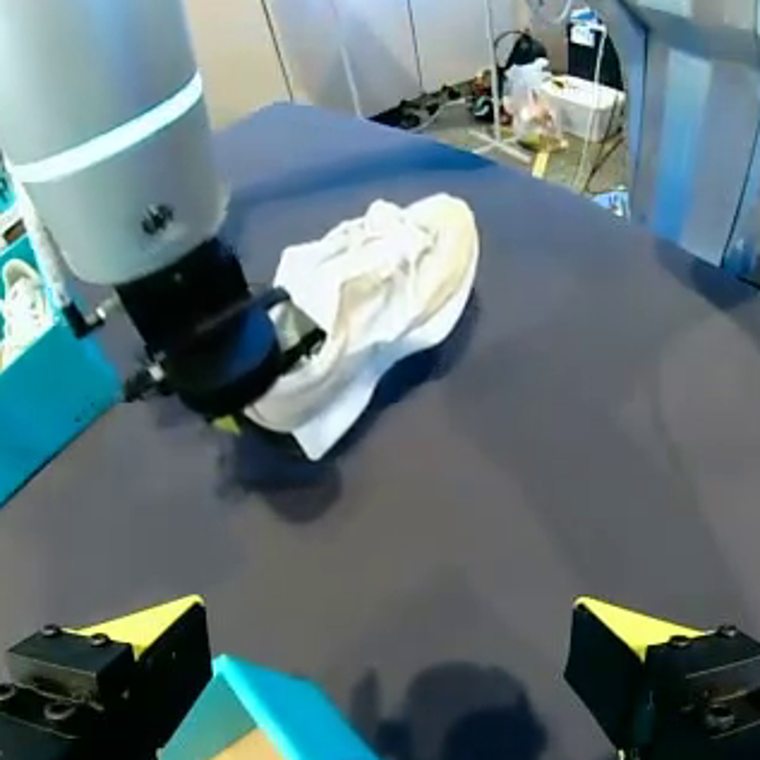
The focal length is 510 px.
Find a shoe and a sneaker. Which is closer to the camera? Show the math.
Shoe: pixel (27, 312), depth ≈ 55.3 cm
Sneaker: pixel (384, 281), depth ≈ 39.7 cm
Compare the depths: 39.7 < 55.3
Closer to the camera: sneaker
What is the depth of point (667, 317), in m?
0.50
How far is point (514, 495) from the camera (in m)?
0.42
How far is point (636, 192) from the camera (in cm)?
90.2
